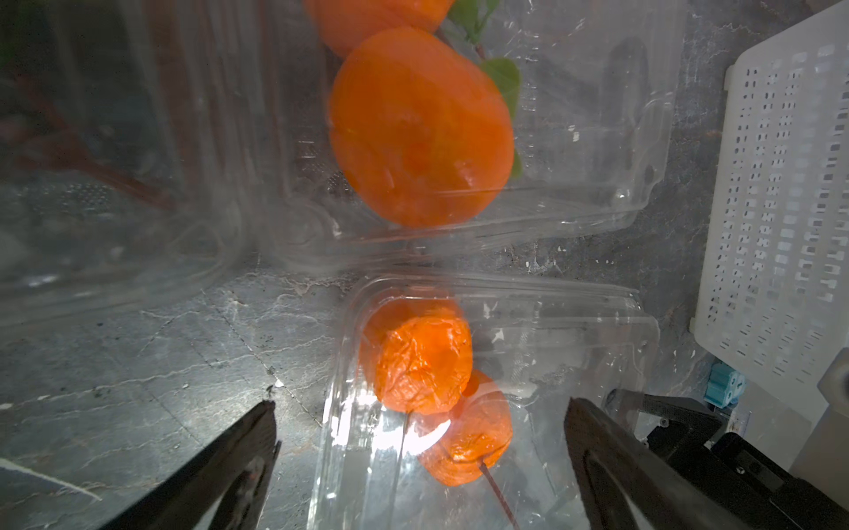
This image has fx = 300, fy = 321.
In the direction the gripper is pointing, how far off is the white perforated basket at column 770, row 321?

about 14.5 centimeters

Which way is the white perforated basket from the gripper, left or right?

right

